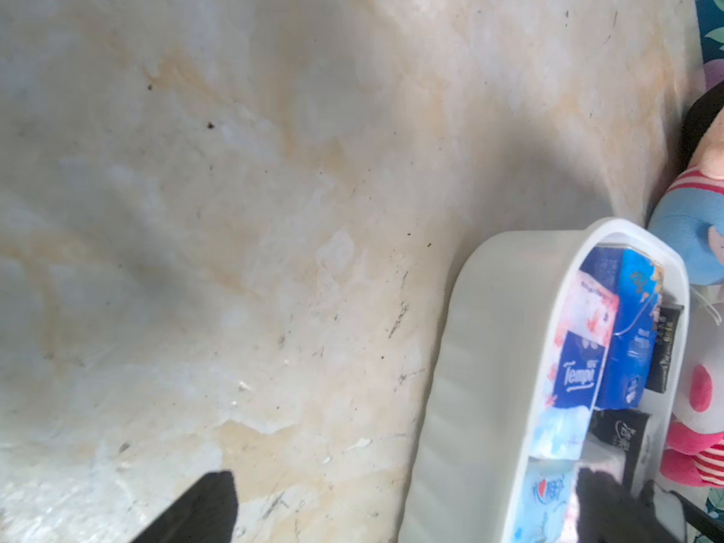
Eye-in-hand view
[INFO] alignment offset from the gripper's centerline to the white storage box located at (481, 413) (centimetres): right: 2.6, down: 3.2
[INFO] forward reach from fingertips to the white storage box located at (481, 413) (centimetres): 5.4
